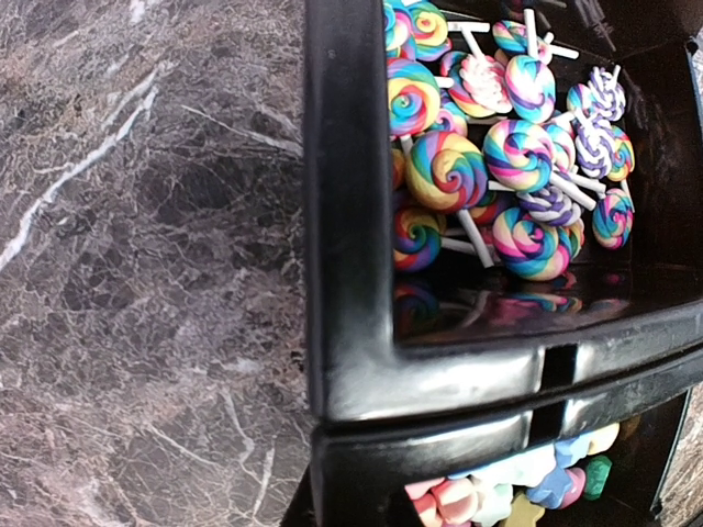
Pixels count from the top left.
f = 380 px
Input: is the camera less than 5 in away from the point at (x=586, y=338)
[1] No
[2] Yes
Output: 2
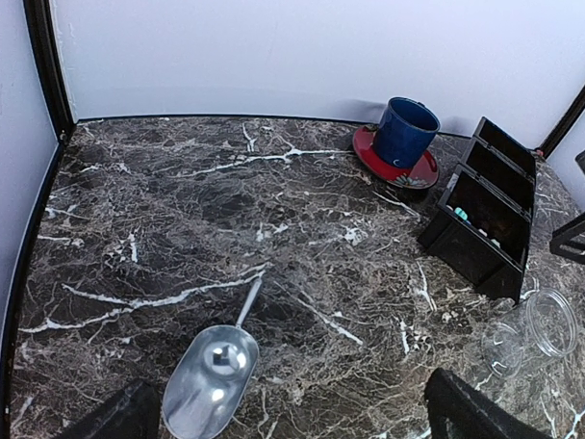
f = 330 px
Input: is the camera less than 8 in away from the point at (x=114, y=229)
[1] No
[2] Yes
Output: 1
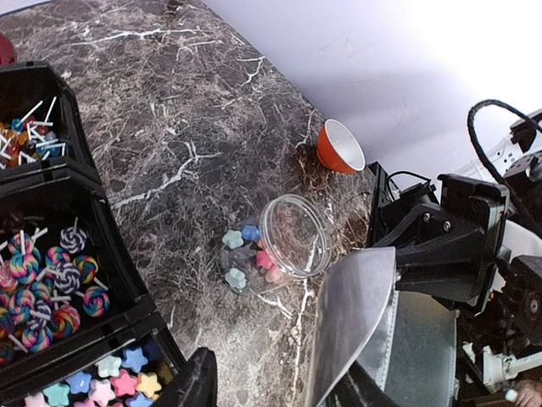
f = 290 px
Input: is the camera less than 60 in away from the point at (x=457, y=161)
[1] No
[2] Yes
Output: 2
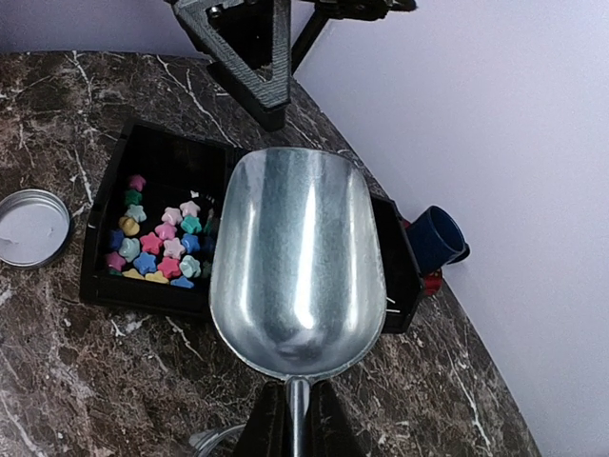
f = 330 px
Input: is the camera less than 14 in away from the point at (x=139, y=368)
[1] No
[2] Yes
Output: 2
